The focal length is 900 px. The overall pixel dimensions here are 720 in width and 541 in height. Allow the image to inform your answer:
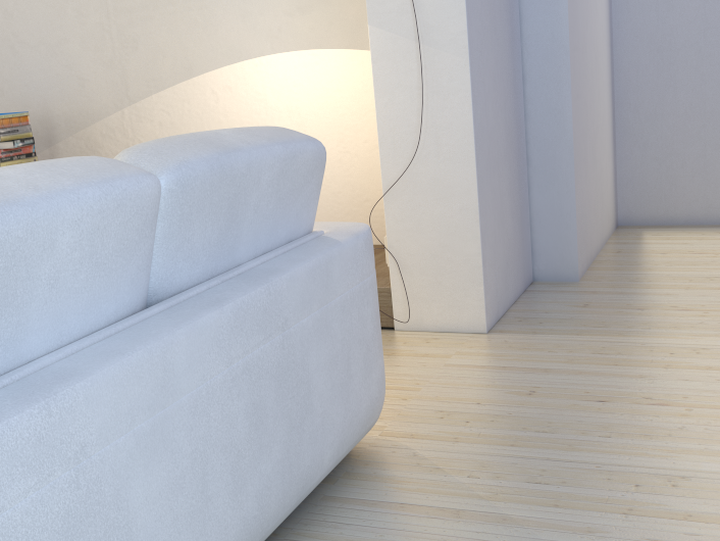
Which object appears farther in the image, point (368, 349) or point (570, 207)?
point (570, 207)

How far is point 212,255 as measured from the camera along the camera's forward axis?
180 centimetres

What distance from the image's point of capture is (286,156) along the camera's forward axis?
6.46ft

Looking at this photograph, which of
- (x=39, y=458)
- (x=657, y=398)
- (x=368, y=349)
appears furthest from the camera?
(x=657, y=398)

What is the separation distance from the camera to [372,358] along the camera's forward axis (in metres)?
2.23

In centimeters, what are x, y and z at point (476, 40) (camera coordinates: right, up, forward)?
(39, 78, 303)

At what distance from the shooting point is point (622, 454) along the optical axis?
2.15m

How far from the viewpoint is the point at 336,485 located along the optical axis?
2157mm

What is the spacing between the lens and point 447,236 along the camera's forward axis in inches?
124

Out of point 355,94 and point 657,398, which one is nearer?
point 657,398

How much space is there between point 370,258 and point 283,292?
17.6 inches

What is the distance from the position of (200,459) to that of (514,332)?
1794 mm

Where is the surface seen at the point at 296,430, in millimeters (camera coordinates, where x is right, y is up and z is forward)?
(-130, -327, 1871)

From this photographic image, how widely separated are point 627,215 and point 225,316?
3.54m

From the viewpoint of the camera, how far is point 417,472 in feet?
7.15

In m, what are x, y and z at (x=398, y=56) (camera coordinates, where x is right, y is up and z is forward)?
(0.13, 0.72, 3.05)

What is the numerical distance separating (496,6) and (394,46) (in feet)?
1.54

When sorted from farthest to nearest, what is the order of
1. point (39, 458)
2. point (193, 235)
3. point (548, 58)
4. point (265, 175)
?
point (548, 58), point (265, 175), point (193, 235), point (39, 458)

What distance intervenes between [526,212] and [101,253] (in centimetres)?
248

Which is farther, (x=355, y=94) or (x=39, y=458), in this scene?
(x=355, y=94)

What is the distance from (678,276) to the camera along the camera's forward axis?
367cm

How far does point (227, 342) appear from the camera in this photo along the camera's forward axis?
1.63 metres

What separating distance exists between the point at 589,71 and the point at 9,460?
3.31 meters
